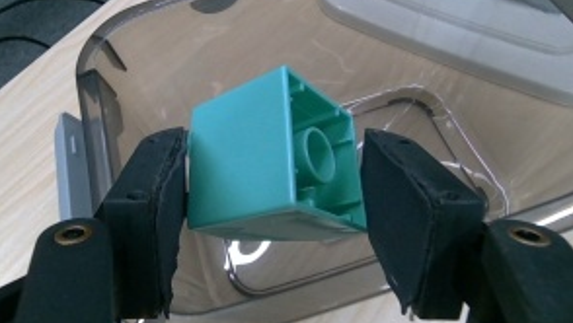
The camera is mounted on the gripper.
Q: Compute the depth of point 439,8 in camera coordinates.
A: Somewhere near 13.5 in.
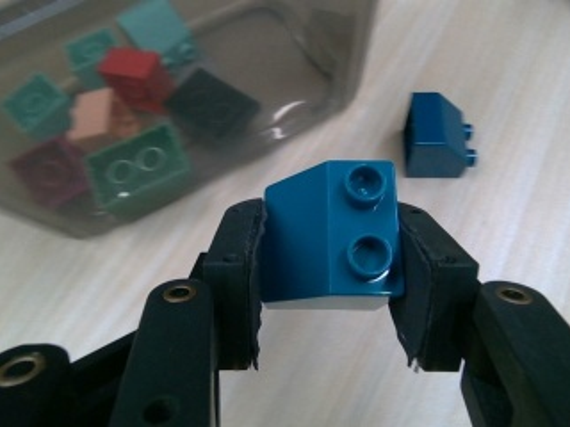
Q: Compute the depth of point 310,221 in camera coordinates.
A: Somewhere near 3.6 in.
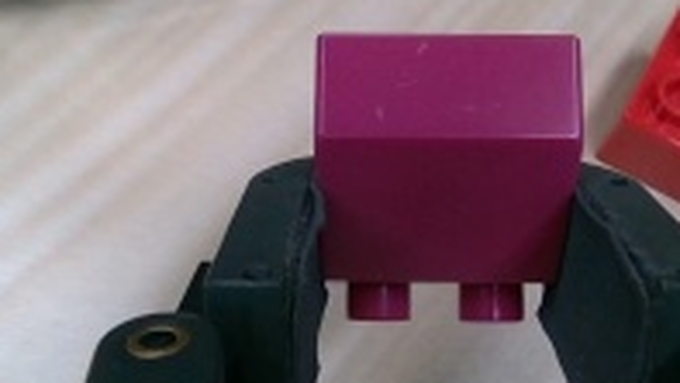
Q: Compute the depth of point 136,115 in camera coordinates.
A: Somewhere near 6.6 in.
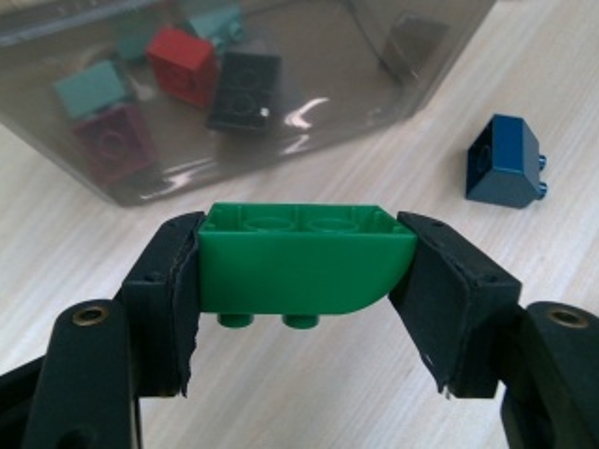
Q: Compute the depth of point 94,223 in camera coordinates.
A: Somewhere near 8.3 in.
